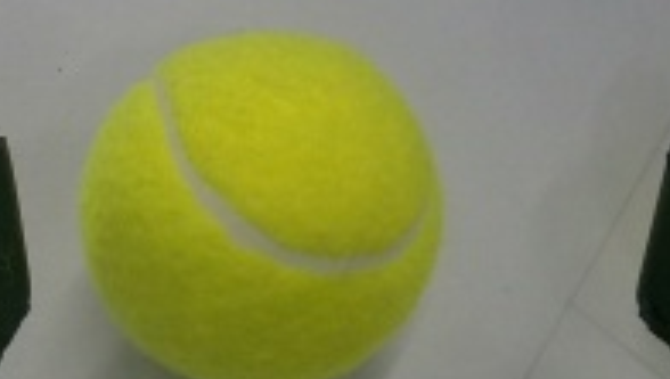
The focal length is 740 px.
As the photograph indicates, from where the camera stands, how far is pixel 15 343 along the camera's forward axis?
14.7 cm

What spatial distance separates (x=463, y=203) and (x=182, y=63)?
97mm

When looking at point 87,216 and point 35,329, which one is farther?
point 35,329

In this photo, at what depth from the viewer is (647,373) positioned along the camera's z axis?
189 mm

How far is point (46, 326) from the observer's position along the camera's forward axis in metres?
0.15

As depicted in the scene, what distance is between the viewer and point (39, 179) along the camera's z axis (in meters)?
0.17

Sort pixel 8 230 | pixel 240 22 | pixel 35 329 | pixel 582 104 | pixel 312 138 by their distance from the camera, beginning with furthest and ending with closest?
pixel 582 104
pixel 240 22
pixel 35 329
pixel 312 138
pixel 8 230

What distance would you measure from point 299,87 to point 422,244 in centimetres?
3.3

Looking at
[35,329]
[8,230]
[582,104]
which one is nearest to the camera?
[8,230]

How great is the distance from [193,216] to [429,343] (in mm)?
85

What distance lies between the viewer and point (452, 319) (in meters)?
0.18

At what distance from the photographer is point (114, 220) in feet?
0.38

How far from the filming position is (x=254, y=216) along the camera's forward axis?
0.11 metres

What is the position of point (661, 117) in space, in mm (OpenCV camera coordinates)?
(99, -21, 234)

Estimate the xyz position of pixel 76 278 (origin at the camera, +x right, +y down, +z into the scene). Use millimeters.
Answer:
(-56, 19, 157)

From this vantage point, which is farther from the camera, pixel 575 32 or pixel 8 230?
pixel 575 32

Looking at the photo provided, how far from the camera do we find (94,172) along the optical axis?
12.3 centimetres

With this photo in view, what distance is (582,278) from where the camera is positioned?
7.77 inches

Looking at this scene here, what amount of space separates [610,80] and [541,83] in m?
0.03

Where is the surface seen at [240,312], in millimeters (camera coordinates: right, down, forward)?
(-14, 19, 112)
